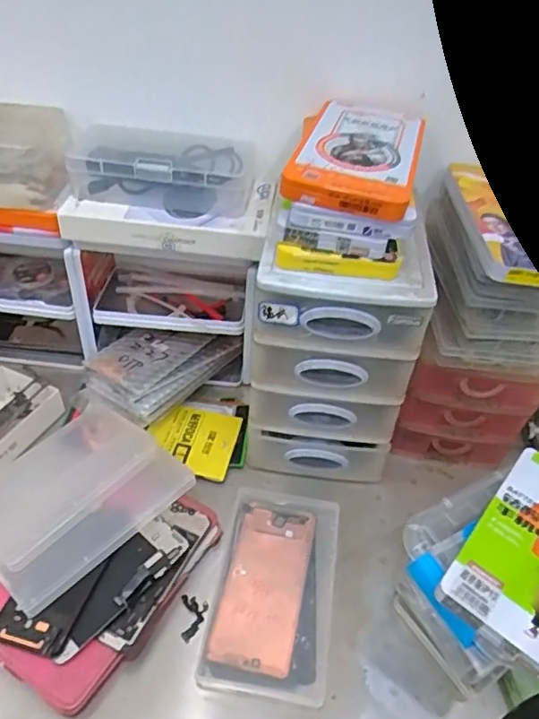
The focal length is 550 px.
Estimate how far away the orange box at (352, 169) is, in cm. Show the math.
Edges: (283, 167), (412, 194)
Real span: about 11.6 cm
Span in the image = sqrt((412 - 283)^2 + (194 - 167)^2) = 132 px
Distance from the camera = focal length * real span / span in the image = 550 * 11.6 / 132 = 48.3 cm
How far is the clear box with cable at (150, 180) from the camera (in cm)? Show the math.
Edges: (68, 161), (252, 186)
Real span: about 19.5 cm
Span in the image = sqrt((252 - 68)^2 + (186 - 161)^2) = 186 px
Distance from the camera = focal length * real span / span in the image = 550 * 19.5 / 186 = 57.7 cm
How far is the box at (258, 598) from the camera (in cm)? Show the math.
Edges: (293, 496), (260, 697)
Real span: about 19.3 cm
Span in the image = sqrt((293 - 260)^2 + (697 - 496)^2) = 204 px
Distance from the camera = focal length * real span / span in the image = 550 * 19.3 / 204 = 52.0 cm
